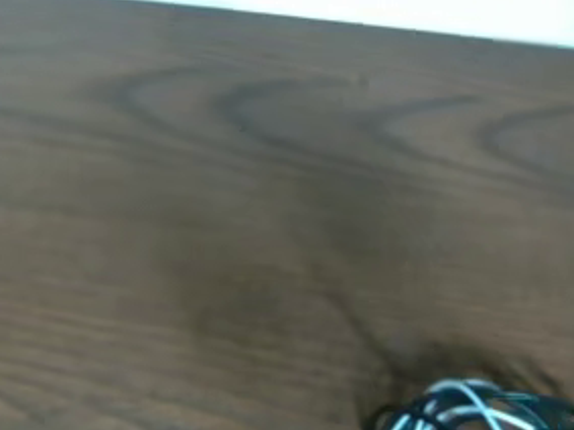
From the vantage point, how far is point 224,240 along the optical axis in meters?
0.453

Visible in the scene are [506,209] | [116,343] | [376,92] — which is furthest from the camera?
[376,92]

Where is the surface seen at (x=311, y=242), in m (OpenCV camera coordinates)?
(0.016, 0.019, 0.460)

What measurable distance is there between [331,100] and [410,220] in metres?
0.116

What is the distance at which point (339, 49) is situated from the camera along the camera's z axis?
1.802ft

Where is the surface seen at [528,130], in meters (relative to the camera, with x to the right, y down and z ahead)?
(0.187, -0.065, 0.530)

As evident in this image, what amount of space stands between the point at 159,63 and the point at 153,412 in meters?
0.274

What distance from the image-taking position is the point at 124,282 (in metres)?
0.430

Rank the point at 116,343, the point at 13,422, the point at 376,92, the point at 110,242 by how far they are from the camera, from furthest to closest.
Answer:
the point at 376,92 > the point at 110,242 > the point at 116,343 > the point at 13,422

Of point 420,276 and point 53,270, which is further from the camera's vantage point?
point 420,276

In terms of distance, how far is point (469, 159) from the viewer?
51.0cm

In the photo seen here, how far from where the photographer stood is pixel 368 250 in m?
0.463

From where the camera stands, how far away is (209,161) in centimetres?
48.3

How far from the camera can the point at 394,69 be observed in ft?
1.786

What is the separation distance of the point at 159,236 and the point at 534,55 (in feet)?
1.149

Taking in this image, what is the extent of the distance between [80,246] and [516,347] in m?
0.298

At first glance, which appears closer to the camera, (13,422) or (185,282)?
(13,422)

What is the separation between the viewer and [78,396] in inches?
15.36

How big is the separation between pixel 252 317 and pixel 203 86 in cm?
19.3

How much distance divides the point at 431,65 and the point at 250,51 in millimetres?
148

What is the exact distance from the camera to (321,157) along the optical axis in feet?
1.626

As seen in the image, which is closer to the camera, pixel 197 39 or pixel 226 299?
pixel 226 299

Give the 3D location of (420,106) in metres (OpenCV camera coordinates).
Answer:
(0.104, -0.085, 0.530)
